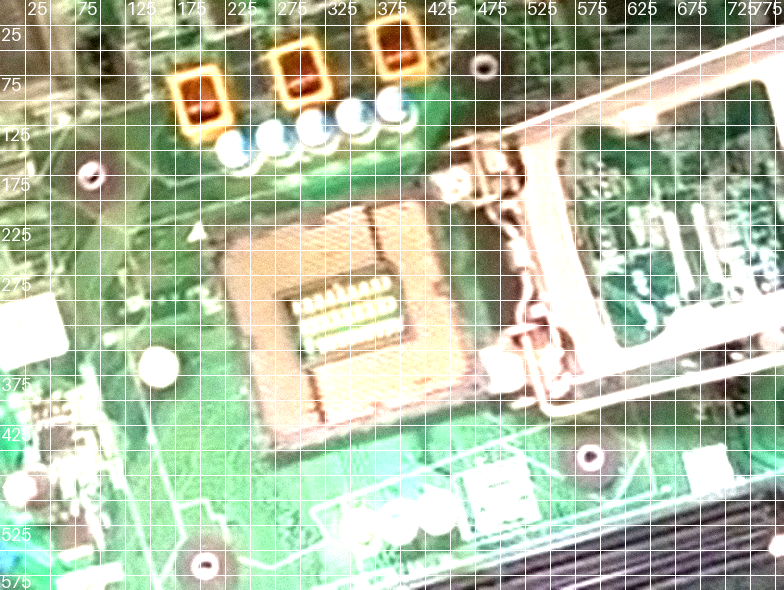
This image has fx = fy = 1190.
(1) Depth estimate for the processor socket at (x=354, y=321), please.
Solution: About 8.7 in
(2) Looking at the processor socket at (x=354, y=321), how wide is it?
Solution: About 1.5 in
